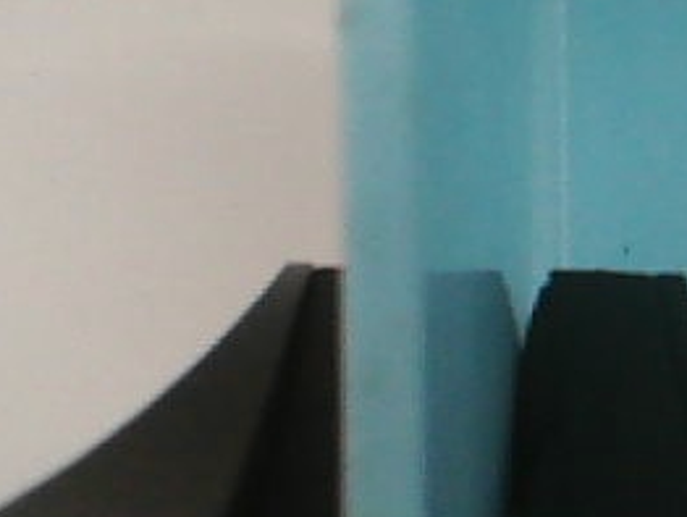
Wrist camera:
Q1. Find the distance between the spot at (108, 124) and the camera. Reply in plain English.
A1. 24.9 cm.

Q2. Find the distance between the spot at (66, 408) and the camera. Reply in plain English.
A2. 26.0 cm.

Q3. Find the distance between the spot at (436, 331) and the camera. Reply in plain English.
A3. 8.3 cm.

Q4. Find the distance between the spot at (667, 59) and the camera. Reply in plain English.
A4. 18.7 cm.

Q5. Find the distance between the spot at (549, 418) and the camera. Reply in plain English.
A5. 9.0 cm.

